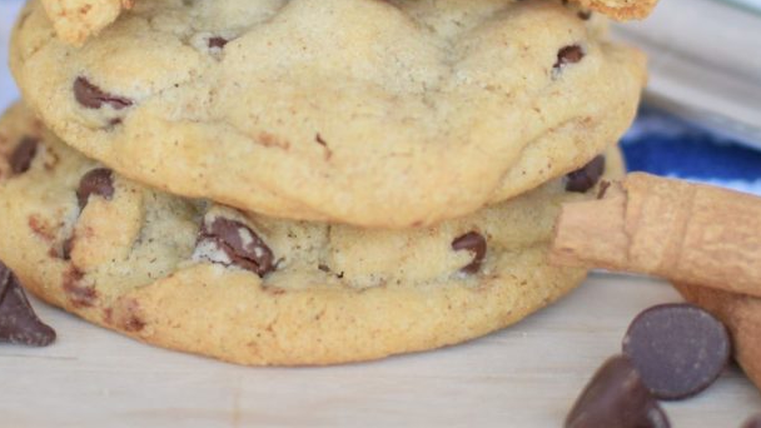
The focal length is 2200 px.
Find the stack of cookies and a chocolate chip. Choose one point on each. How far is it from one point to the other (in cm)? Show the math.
Stack of cookies: pixel (313, 51), depth ≈ 25.8 cm
Chocolate chip: pixel (677, 349), depth ≈ 25.0 cm
Gap across the image ≈ 5.3 cm
Depth gap = 25.8 − 25.0 = 0.8 cm
Distance = √(gap across the image² + depth gap²) = √(5.3² + 0.8²) = 5.4 cm
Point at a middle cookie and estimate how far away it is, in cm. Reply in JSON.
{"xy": [332, 93], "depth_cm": 25.3}
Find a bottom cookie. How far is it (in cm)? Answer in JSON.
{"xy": [257, 260], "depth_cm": 25.8}
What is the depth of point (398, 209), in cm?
24.6
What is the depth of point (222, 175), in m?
0.249
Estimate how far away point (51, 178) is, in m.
0.275
